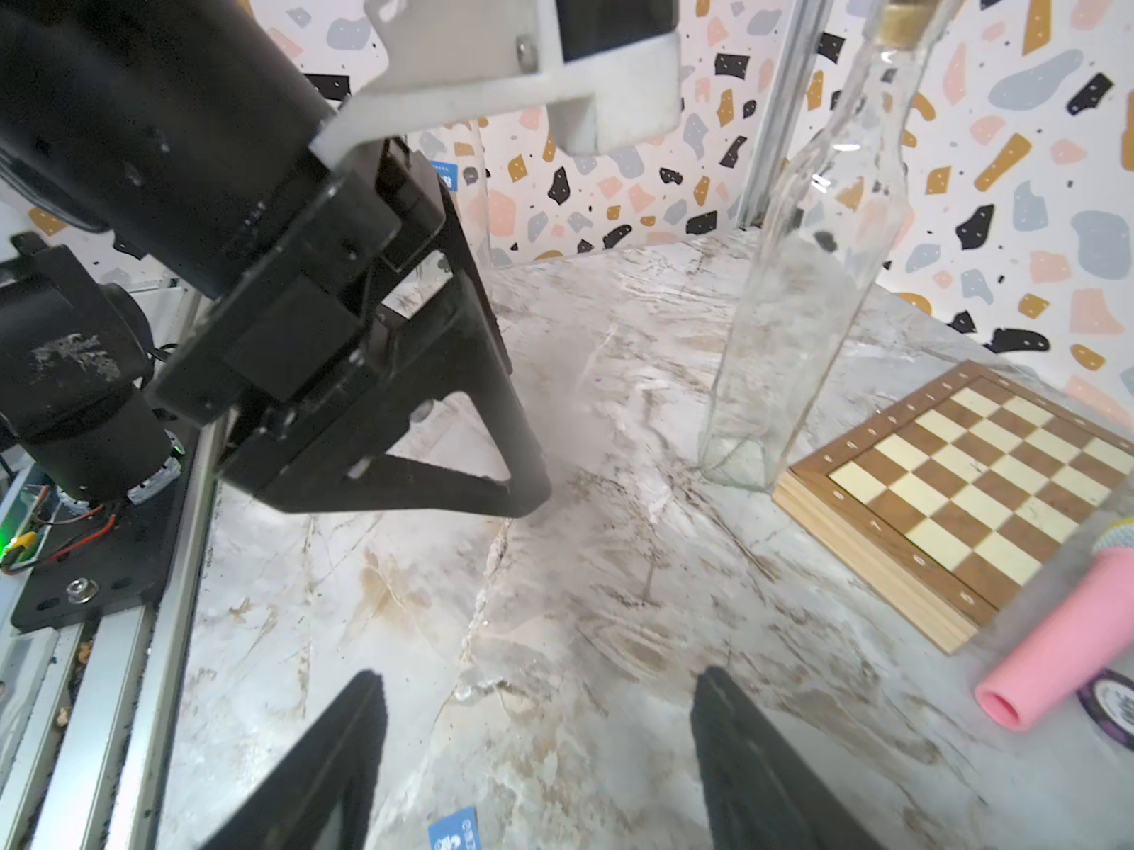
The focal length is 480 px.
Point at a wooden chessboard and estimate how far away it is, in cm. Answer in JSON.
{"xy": [949, 494], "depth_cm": 30.3}
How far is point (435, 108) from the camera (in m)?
0.105
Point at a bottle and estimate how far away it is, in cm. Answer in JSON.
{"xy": [840, 196], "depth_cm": 22.6}
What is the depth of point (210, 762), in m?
0.223
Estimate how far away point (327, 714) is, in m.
0.080
